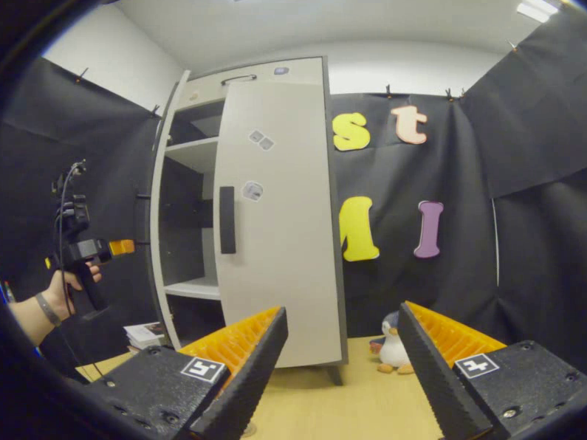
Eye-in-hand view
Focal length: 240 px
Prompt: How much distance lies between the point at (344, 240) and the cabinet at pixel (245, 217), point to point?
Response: 23.1 inches

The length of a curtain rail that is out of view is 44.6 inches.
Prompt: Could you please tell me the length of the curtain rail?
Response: The curtain rail is stated to be 44.6 inches long.

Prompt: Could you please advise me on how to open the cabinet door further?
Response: Please take hold of the dark vertical handle and swing the door open gently.

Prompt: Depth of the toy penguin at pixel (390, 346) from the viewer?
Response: 24.5 inches

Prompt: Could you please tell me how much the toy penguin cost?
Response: I'm sorry, but I can't tell its price from the photo.

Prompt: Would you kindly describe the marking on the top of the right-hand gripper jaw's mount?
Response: It has a white square label with a black, blocky marker pattern on it.

